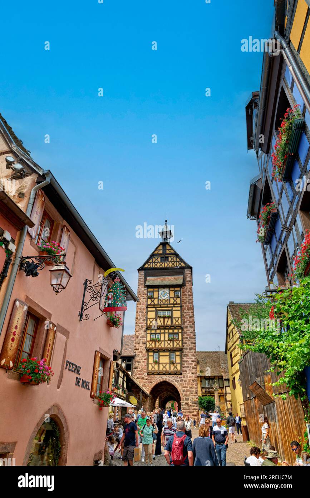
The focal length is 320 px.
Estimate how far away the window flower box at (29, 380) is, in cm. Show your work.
Edge pixels: (19, 377), (39, 384)
Real size: about 33.5 cm
Size in the image = sqrt((39 - 19)^2 + (384 - 377)^2) = 21 px
Distance from the camera = focal length * real size / size in the image = 320 * 33.5 / 21 = 510.5 cm
